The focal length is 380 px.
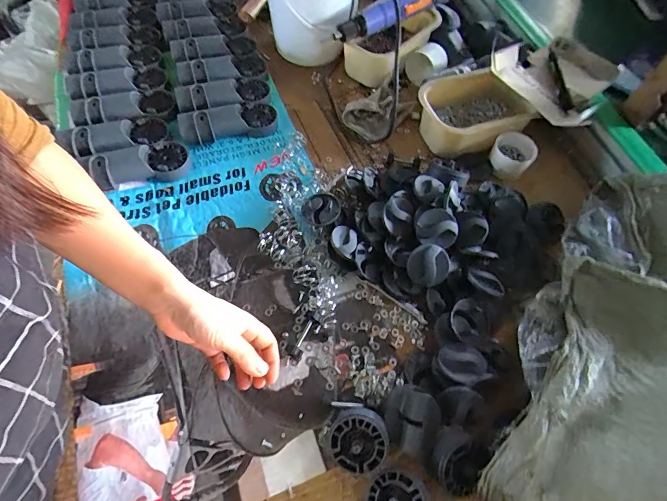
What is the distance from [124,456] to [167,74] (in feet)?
2.049

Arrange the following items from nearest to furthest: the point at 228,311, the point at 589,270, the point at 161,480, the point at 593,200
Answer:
the point at 228,311, the point at 161,480, the point at 589,270, the point at 593,200

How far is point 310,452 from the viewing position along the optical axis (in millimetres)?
431

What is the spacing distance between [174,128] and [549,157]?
2.049 ft

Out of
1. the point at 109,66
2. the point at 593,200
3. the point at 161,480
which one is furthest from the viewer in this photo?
the point at 109,66

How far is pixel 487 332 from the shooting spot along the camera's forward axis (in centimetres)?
49.9

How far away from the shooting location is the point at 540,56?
0.689m

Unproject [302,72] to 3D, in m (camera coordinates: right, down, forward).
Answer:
(-0.061, -0.356, 0.758)

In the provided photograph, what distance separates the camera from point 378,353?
495 mm

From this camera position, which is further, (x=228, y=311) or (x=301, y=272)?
(x=301, y=272)

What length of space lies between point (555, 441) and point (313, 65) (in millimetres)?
698

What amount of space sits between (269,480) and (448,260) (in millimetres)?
350

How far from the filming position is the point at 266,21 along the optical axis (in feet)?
2.578

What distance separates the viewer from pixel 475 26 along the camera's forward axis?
33.00 inches

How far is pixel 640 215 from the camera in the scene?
1.693 feet

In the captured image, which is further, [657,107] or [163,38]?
[163,38]

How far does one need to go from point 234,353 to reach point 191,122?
1.424 ft

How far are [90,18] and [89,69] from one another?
18.4 centimetres

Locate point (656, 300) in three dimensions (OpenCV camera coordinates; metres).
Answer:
(0.373, 0.058, 0.438)

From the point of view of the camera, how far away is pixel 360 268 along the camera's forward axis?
527 millimetres

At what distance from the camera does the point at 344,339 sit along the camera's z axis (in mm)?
502

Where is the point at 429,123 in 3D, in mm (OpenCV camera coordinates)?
(162, -214, 641)

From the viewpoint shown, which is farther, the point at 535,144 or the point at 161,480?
the point at 535,144
